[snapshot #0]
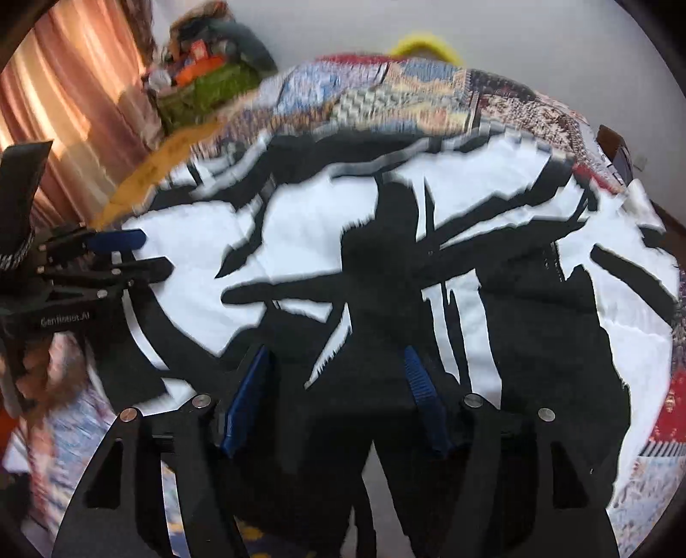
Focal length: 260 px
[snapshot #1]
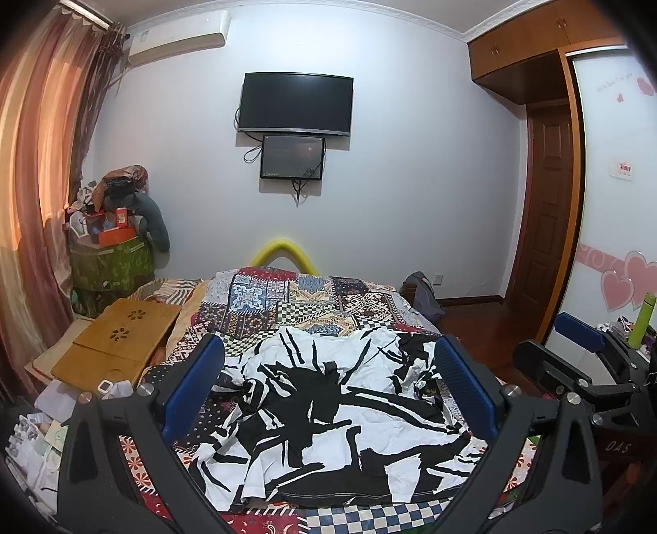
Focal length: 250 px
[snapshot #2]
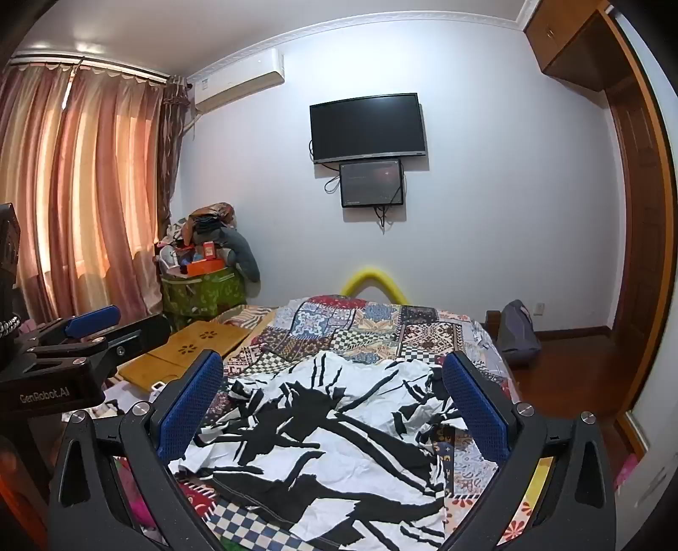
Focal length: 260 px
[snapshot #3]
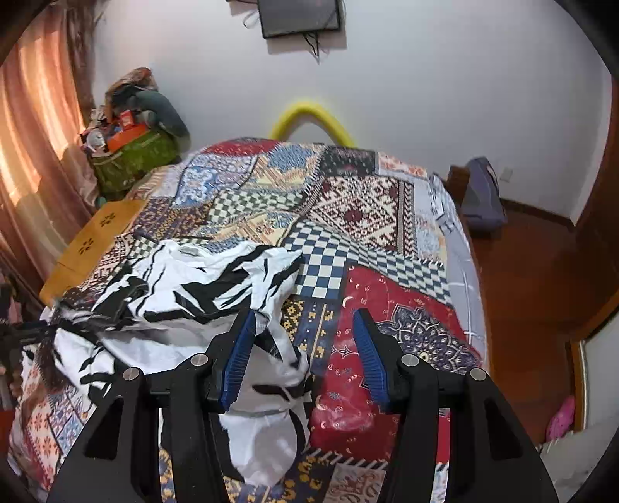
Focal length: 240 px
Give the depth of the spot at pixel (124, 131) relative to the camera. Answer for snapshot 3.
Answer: 102.3 cm
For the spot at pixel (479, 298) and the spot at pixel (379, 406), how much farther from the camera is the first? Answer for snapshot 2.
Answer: 114.2 cm
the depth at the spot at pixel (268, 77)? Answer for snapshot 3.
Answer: 103.9 cm
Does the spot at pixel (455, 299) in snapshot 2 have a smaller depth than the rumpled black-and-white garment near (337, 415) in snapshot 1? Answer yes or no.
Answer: no
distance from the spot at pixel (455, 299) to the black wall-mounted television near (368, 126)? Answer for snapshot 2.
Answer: 126.7 cm
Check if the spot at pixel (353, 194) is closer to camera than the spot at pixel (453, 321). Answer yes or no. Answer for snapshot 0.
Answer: no
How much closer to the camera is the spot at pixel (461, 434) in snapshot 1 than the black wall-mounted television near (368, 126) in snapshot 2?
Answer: 113.7 cm
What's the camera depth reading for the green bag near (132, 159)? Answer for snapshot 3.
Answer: 112.6 cm
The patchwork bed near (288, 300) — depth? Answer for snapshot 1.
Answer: 89.3 cm
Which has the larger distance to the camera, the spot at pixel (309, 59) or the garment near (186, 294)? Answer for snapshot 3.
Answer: the spot at pixel (309, 59)
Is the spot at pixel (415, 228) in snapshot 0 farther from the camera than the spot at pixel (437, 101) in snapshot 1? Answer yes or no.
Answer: no
